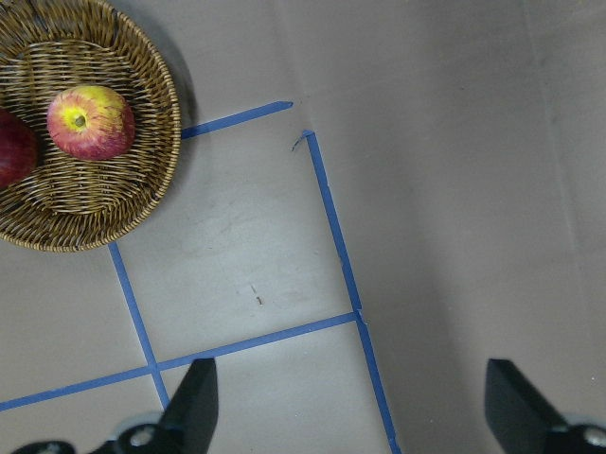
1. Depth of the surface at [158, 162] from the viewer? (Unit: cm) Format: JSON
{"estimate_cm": 44.3}
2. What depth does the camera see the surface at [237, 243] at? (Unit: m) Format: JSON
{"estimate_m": 0.465}
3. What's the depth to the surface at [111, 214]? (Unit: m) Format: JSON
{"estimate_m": 0.453}
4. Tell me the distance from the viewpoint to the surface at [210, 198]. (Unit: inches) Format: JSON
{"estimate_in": 18.1}
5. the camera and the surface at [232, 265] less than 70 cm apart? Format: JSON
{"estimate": true}
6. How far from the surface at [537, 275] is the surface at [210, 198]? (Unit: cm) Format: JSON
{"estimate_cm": 35.5}
